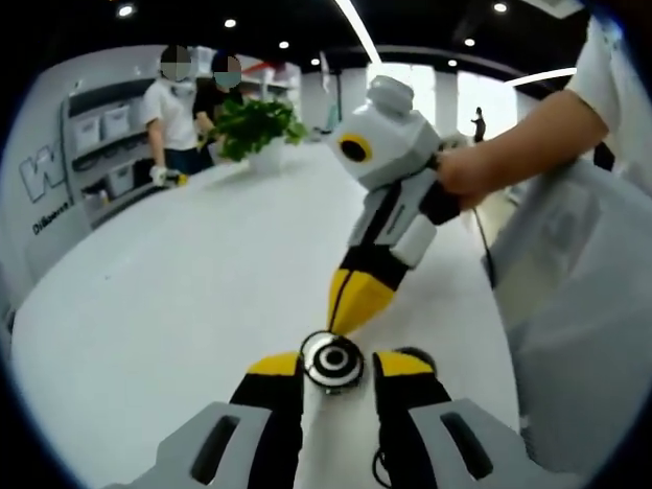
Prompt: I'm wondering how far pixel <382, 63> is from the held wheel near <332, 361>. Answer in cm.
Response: I get 554.7cm.

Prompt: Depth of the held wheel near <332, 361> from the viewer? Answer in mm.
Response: 138mm from the camera.

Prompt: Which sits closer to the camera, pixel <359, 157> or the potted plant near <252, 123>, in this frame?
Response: Pixel <359, 157> is nearer the lens.

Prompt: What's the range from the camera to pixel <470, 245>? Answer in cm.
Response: That's 28.9cm.

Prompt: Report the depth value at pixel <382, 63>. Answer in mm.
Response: It's 3618mm away.

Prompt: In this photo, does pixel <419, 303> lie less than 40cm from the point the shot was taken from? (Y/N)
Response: Y

